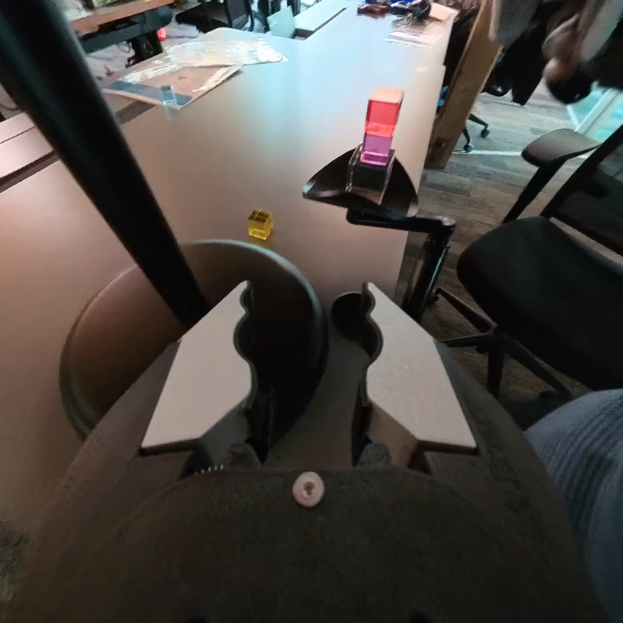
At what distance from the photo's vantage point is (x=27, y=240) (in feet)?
1.090

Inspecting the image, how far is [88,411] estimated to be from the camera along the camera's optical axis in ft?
0.662

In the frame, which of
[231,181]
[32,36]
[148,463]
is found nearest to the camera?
[148,463]

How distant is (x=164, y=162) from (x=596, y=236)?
1.200 m

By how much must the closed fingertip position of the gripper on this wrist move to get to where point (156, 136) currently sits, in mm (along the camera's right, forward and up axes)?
(-287, 332, 309)

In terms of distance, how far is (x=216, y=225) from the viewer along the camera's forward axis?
363 millimetres

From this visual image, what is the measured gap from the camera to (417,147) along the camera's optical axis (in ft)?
1.662

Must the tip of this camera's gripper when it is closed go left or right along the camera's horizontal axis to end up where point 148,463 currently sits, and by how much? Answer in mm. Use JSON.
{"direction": "left", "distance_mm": 36}

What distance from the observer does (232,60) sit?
0.715 metres

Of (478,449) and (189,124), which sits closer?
(478,449)

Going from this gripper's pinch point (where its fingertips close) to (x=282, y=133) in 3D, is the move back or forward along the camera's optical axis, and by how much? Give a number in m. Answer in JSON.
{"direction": "forward", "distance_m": 0.360}

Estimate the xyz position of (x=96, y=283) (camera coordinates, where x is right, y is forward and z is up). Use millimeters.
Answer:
(-248, 302, 32)

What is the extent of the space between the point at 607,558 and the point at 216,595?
23.8 cm

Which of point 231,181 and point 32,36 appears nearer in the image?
point 32,36

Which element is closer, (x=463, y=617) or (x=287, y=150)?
(x=463, y=617)

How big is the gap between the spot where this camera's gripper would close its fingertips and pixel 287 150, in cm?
43.3

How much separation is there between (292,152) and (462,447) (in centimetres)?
52.9

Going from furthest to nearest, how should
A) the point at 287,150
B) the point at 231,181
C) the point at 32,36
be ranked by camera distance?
the point at 287,150, the point at 231,181, the point at 32,36

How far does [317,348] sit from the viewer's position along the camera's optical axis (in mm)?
250

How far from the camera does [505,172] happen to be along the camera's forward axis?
80.86 inches

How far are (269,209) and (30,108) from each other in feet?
1.004

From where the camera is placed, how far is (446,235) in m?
0.296

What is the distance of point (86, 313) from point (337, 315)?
9.64 inches

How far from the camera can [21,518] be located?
0.618 ft

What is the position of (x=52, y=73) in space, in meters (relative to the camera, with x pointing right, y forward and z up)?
(-0.089, 0.090, 0.082)

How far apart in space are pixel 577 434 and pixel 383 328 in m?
0.236

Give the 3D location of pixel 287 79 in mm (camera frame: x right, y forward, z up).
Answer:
(-60, 665, 592)
